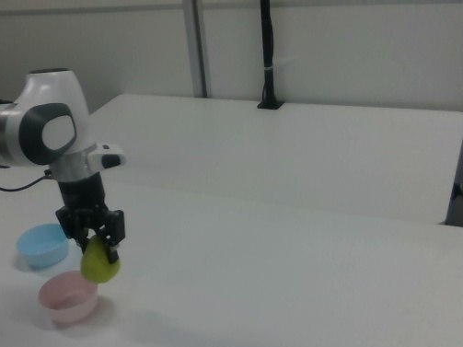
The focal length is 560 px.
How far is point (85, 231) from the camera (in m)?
1.05
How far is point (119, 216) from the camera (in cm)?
98.2
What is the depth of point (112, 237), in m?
0.99
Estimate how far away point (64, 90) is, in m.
0.88
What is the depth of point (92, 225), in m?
1.00
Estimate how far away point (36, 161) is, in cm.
83.8
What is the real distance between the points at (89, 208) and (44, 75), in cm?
24.3
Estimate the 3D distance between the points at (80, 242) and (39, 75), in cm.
32.5
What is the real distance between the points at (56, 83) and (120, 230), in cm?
28.0
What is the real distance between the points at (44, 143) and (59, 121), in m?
0.04
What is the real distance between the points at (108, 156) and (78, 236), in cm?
17.7
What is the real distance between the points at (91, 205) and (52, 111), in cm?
19.2
